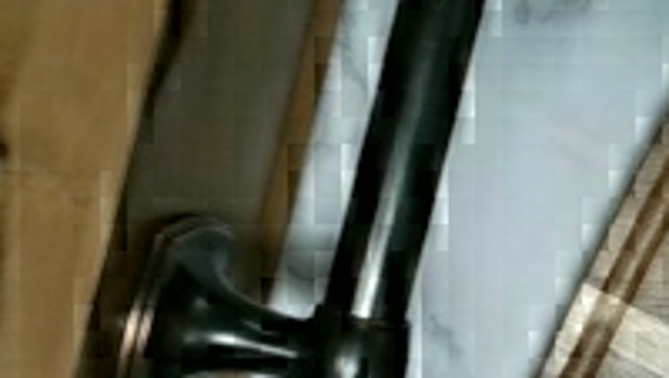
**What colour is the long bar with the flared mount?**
The bar is black or very dark.

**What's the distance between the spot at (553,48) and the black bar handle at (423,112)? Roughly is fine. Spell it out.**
nine centimetres

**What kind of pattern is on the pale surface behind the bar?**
Faint grey marble-like veins

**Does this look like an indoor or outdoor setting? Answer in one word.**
Indoor

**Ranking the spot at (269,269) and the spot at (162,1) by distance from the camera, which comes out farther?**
the spot at (269,269)

